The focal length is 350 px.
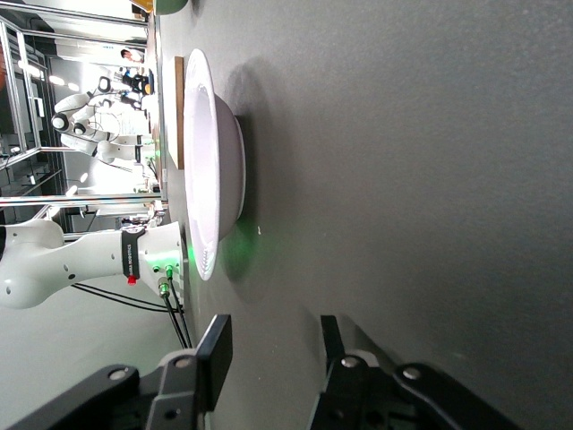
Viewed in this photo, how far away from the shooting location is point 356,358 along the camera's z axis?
0.389ft

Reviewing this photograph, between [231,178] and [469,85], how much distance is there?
0.674 feet

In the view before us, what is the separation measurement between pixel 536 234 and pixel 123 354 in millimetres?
914

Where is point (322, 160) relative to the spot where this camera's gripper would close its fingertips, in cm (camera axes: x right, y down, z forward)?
(2.8, -8.8, 1.1)

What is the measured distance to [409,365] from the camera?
0.115 meters

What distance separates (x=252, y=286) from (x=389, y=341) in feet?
0.605

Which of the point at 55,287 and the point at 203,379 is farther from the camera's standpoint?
the point at 55,287

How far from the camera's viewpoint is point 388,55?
12.6 cm

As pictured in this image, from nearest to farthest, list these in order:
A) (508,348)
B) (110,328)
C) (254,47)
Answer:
(508,348) < (254,47) < (110,328)

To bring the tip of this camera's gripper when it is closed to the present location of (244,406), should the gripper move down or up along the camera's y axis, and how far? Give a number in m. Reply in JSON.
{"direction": "down", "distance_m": 0.139}

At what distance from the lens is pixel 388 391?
0.108 m

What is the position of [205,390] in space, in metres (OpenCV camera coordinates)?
(-0.030, 0.063, 0.124)

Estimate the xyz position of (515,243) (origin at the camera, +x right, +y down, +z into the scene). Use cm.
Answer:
(5.7, 0.7, 8.6)

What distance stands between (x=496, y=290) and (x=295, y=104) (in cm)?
14.9

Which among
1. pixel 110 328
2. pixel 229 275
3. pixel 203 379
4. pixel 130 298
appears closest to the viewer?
pixel 203 379

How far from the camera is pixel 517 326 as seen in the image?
8.7cm

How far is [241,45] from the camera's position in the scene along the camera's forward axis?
0.297 meters

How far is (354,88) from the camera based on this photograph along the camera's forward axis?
5.75 inches

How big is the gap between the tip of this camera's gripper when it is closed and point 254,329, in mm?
152

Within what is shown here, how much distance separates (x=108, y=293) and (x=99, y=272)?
0.146m

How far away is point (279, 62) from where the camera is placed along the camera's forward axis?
220 mm

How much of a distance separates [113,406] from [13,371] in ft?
2.863

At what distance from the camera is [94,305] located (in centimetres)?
92.4

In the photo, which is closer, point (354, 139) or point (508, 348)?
point (508, 348)

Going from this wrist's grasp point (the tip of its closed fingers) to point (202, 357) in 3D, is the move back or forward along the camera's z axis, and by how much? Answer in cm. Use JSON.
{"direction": "back", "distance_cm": 3.9}

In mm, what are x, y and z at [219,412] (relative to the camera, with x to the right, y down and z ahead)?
(-103, 292, 511)

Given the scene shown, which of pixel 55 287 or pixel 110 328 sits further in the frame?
pixel 110 328
